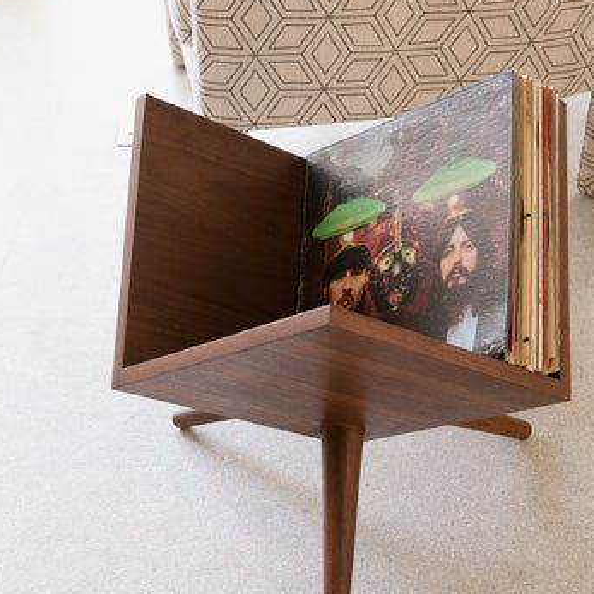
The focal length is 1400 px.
Is the width of the worn album cover near (418, 218) above 1.8 feet? (yes/no)

No.

Find the depth of the angled wooden side near (204, 233). Measure in feet. Round it. Just the number.

5

From this vantage point, how far off is the worn album cover near (418, 218) in feet? Round it. Just the number.

5

